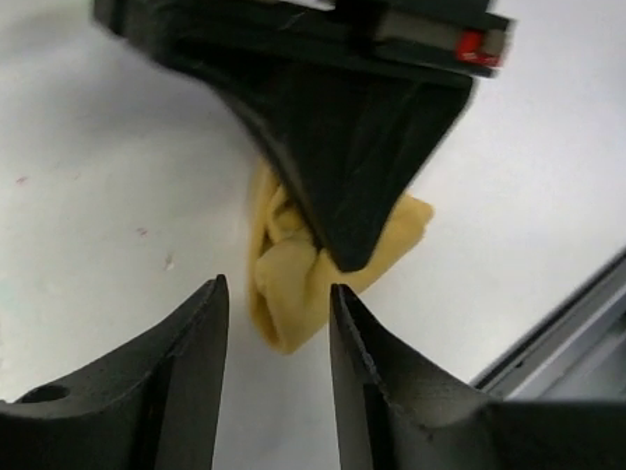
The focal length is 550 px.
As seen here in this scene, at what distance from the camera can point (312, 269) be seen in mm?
202

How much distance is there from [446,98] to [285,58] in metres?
0.06

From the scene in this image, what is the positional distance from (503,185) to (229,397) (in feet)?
0.56

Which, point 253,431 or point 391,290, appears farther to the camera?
point 391,290

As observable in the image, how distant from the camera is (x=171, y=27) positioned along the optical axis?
0.11 meters

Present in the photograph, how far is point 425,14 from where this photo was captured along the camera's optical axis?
5.15 inches

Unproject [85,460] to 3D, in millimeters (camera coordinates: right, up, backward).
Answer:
(-22, -22, -52)

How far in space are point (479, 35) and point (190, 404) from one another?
4.63 inches

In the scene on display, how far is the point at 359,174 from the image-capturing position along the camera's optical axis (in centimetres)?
17.2

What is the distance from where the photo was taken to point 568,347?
27.3cm

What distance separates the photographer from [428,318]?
0.24 meters

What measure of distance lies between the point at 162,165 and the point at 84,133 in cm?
3.0

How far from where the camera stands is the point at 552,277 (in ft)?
0.92

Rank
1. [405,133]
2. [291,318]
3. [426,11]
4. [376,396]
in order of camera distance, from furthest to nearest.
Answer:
[291,318] > [405,133] > [426,11] > [376,396]

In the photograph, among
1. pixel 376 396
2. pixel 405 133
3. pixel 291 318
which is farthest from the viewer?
pixel 291 318

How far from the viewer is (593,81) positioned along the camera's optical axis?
32.7 cm

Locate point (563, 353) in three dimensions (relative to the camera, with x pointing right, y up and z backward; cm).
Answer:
(12.3, -5.8, -27.1)

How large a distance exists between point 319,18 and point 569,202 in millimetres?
223

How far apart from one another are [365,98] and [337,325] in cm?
7.2

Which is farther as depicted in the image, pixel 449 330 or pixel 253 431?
pixel 449 330

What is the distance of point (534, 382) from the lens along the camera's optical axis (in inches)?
10.22

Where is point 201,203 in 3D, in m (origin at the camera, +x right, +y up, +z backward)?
(-0.042, 0.012, -0.207)

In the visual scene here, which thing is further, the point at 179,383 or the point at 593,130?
the point at 593,130
